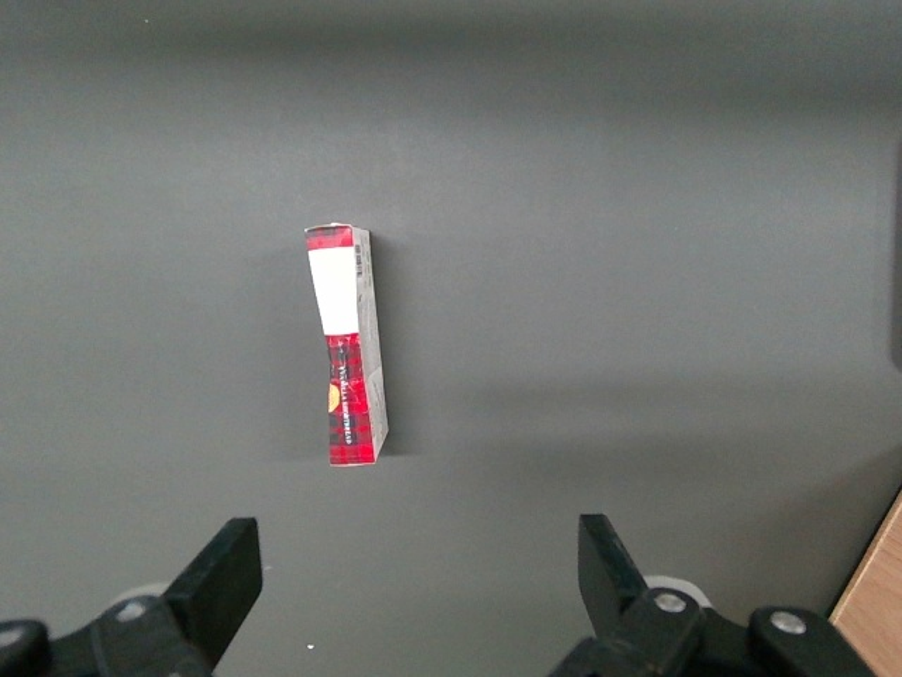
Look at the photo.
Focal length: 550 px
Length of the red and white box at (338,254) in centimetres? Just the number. 21.5
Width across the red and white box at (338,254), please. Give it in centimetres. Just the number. 4.6
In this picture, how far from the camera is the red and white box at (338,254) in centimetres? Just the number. 43.6
